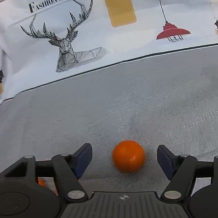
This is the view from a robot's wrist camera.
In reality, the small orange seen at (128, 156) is 38 millimeters wide.
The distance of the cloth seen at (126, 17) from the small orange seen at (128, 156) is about 323 millimeters.
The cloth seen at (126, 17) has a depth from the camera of 349 millimeters.
